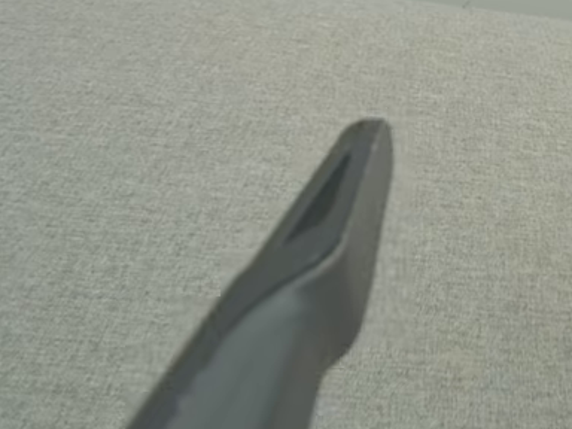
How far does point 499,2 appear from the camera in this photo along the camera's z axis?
2.128 ft

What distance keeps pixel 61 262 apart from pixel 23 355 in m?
0.035

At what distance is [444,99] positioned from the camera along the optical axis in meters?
0.335

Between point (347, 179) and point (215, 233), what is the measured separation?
18.7cm

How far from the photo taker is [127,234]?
27.9cm

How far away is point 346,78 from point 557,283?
14.9cm

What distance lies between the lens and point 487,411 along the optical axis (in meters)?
0.222

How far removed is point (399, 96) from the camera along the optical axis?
1.104 feet

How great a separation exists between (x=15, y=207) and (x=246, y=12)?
170 millimetres

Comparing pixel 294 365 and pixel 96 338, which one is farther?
pixel 96 338

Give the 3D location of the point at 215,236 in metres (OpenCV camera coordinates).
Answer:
(-0.023, 0.007, 0.277)

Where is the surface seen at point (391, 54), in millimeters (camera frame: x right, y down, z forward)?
(51, -81, 369)

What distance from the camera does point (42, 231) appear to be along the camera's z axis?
0.927 feet

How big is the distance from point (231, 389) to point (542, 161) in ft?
0.838

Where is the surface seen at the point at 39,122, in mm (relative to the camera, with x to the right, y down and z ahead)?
(-96, -38, 327)

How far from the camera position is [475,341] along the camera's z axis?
0.238 m

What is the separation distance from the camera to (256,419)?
71 mm

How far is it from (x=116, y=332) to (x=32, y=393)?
1.05 inches

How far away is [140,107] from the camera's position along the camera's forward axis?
333 mm
